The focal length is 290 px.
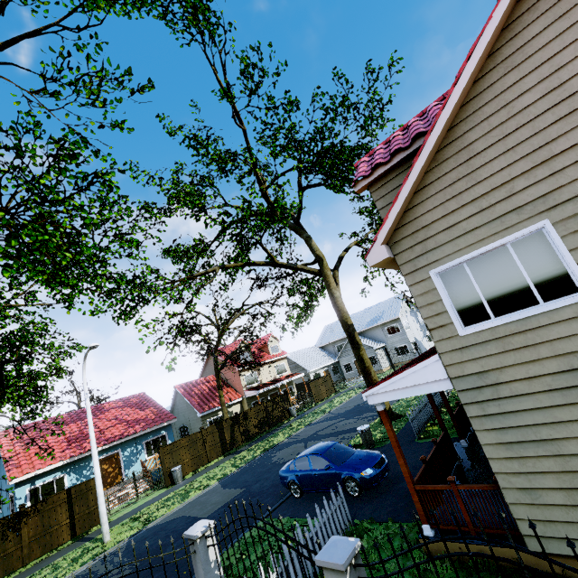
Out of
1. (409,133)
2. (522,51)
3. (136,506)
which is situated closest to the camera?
(522,51)

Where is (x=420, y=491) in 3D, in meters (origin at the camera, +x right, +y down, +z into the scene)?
(2.87, 4.43, 6.31)

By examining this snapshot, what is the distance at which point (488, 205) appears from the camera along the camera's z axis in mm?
5312

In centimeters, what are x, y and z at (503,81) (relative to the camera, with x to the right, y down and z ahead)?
(382, -369, 515)

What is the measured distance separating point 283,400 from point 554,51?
96.1 ft

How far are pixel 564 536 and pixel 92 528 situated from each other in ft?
68.9

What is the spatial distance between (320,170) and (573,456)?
1803 cm

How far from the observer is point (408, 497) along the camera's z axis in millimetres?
8547

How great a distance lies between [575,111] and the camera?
15.0 feet

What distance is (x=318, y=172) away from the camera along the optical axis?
63.6 feet

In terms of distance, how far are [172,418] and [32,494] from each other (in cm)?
926

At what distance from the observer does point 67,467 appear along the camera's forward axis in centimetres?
1955

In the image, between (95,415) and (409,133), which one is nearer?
(409,133)

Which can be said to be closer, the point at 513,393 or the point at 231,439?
the point at 513,393

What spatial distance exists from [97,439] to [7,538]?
7793 millimetres

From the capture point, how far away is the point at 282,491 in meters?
12.5

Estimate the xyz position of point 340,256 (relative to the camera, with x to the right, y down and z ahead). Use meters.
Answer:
(3.67, -2.31, 20.78)

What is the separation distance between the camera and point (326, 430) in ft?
66.2

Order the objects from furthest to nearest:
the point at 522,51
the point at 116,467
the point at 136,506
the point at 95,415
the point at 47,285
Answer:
the point at 95,415, the point at 116,467, the point at 136,506, the point at 47,285, the point at 522,51

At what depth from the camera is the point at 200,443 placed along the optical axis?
21766 millimetres

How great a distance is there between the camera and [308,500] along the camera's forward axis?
1071cm

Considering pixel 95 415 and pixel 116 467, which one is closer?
pixel 116 467

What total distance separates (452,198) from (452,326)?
253 cm
